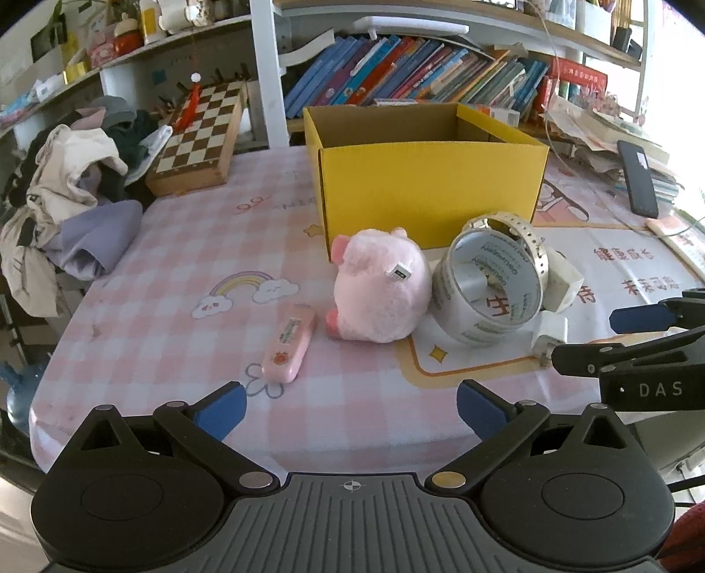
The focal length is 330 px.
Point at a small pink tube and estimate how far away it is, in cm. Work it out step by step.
Position in the image: (287, 347)
Opposite edges: (272, 337), (306, 350)
Apparent size = √((306 - 272)² + (350 - 337)²) = 36 px
True size ≈ 2.6 cm
Depth = focal length · true size / apparent size = 330 · 2.6 / 36 = 23.8 cm
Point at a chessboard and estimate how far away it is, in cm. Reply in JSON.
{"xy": [194, 160], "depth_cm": 45.6}
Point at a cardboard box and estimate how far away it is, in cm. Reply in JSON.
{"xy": [427, 168], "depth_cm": 27.0}
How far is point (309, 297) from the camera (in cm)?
29.0
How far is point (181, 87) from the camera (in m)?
0.595
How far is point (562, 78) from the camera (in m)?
0.577
